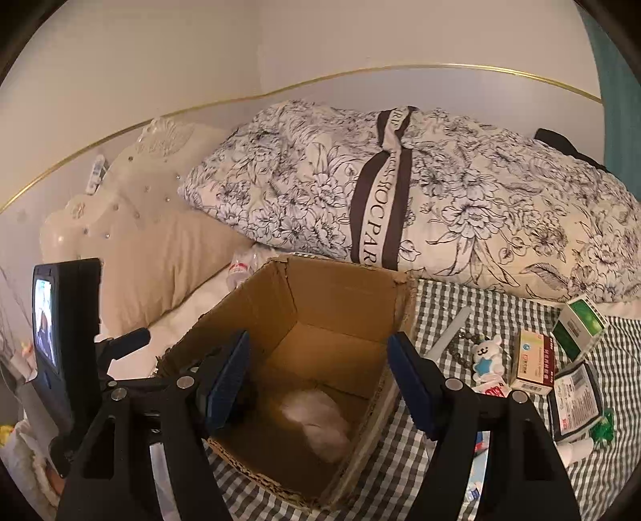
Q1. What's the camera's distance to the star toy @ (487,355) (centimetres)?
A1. 27.8

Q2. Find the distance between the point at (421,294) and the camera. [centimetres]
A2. 45.0

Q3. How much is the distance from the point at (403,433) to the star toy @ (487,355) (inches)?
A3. 6.3

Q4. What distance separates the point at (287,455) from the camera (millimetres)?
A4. 246

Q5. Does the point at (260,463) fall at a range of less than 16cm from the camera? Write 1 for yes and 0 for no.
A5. 0

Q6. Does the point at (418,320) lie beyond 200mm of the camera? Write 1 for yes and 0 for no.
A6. 1

